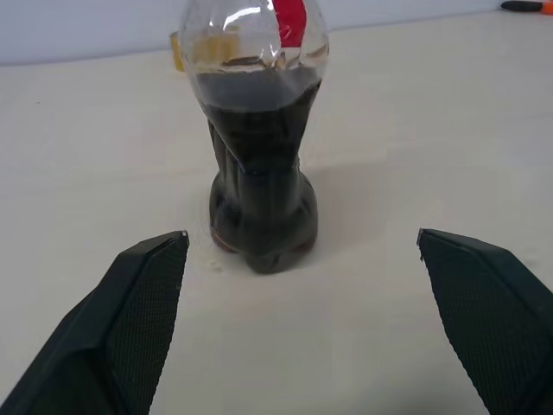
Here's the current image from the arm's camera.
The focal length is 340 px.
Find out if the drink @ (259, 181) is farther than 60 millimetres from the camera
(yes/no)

Yes

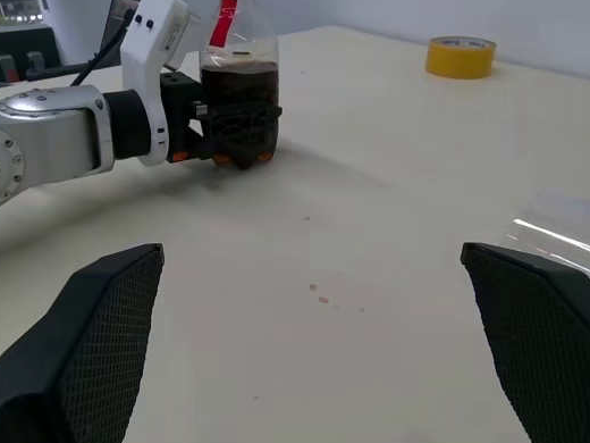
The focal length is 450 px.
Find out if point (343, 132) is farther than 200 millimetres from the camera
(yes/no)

Yes

